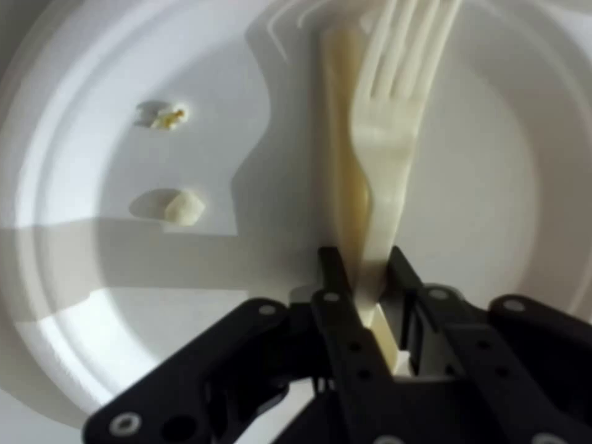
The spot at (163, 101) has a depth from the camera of 139 mm.
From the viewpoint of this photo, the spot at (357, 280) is 162 mm away.
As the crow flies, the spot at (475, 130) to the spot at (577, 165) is 35 mm.
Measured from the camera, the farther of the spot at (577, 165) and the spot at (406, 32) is the spot at (577, 165).
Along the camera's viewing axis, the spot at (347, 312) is 120 mm out.
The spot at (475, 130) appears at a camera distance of 150 mm.
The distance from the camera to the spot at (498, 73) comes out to 140 mm.
